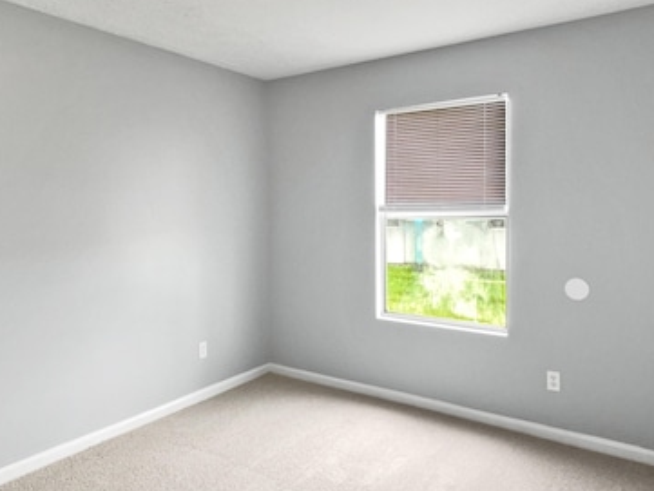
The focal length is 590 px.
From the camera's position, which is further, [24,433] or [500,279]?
[500,279]

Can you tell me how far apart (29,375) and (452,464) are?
238 centimetres

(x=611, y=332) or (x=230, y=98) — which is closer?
(x=611, y=332)

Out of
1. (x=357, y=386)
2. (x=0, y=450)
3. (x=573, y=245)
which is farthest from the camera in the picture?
(x=357, y=386)

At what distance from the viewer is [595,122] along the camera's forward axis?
11.2 feet

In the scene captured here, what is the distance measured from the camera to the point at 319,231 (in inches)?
183

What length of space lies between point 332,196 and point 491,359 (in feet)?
5.53

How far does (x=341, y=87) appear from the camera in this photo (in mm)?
4502

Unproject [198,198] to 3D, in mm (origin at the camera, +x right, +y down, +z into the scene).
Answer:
(-924, -325, 4261)

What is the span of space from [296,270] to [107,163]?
1.75 m

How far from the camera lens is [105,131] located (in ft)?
11.8

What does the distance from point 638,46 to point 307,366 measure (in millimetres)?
3067

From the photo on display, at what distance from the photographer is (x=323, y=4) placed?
3177 mm

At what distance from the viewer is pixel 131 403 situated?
3.72 metres

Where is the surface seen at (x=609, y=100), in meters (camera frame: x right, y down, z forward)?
(1.53, -0.77, 3.37)

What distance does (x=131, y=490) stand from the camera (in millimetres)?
2871

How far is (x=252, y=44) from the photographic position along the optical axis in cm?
388

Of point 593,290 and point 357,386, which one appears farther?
point 357,386

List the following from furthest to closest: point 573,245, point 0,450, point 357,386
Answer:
point 357,386, point 573,245, point 0,450

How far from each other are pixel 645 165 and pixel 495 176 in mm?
877

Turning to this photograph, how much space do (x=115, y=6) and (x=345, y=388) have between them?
9.75 feet

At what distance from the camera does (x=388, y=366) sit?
4.30 m

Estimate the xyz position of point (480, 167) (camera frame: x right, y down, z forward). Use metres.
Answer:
(0.99, -0.49, 3.95)
